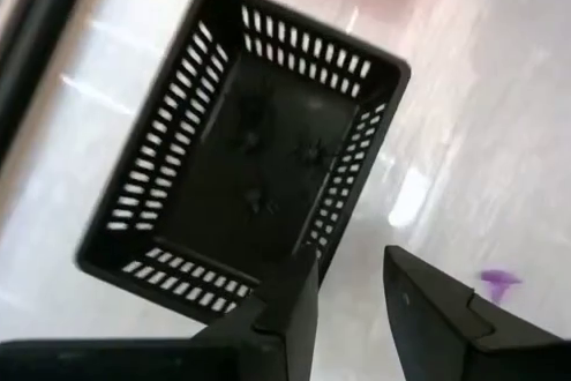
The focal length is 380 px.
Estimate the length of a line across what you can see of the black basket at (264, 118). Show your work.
Real size ≈ 15.5 cm
Edge pixels: (179, 312), (310, 19)
Apparent size = sqrt((310 - 179)^2 + (312 - 19)^2) = 321 px
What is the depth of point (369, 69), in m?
0.196
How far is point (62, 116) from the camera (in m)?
0.230
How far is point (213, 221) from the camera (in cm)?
22.7
